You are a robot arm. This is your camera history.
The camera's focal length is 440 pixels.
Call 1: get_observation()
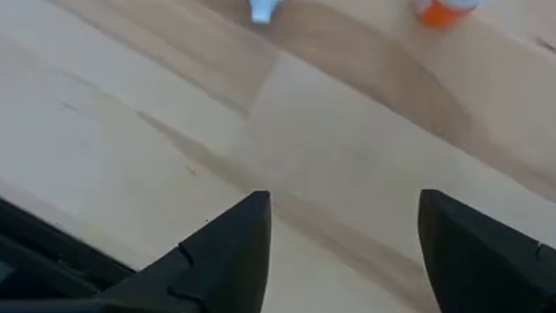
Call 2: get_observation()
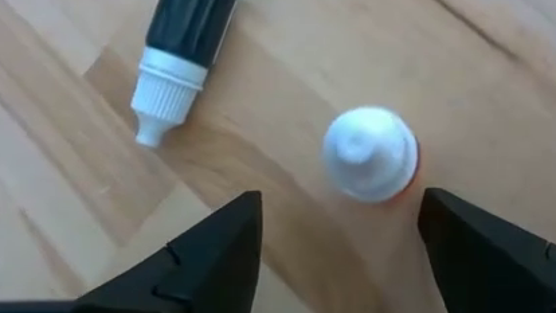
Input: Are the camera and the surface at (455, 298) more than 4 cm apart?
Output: yes
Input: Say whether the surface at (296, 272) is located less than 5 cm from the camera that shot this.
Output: no
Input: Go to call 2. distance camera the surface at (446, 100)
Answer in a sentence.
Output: Relative to the camera, the surface at (446, 100) sits at a depth of 9.4 cm.
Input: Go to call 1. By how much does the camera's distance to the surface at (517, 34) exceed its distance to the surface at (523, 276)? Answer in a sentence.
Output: Depth-wise, the surface at (517, 34) exceeds the surface at (523, 276) by 8.6 cm.
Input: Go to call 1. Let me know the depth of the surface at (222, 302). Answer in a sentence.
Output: The surface at (222, 302) is at a depth of 6.7 cm.
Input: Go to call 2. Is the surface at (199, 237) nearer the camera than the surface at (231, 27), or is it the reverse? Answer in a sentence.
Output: Weighing the surface at (199, 237) against the surface at (231, 27) for camera distance, the nearer is the surface at (199, 237).
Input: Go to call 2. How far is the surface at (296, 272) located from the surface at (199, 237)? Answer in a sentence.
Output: The estimated distance from the surface at (199, 237) to the surface at (296, 272) is 3.2 cm.
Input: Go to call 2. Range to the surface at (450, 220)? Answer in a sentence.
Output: The picture puts the surface at (450, 220) at a depth of 8.8 cm.
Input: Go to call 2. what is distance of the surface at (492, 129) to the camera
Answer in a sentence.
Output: The surface at (492, 129) sits 9.1 cm from the camera.
